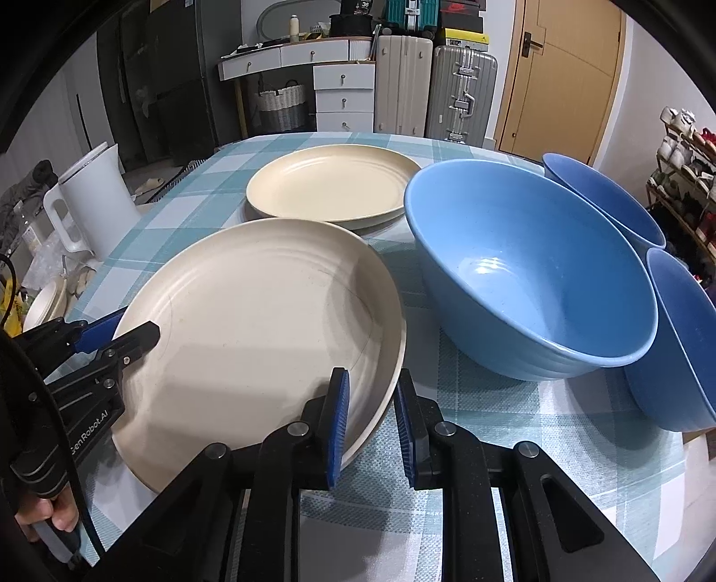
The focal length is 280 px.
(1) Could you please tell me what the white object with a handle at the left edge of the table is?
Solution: It looks like a white electric kettle.
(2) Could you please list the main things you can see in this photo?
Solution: There are cream plates, blue bowls, a white kettle, black grippers, suitcases, a white dressing table, a door and a rack of shoes.
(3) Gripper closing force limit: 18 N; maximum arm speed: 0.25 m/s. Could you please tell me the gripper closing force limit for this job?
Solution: 18 N
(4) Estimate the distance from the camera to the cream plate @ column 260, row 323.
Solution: Approx. 17.1 cm.
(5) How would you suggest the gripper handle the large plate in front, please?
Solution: Please hold it gently but firmly by its rim and keep it level while moving it slowly so that it doesn't slip or knock into anything.
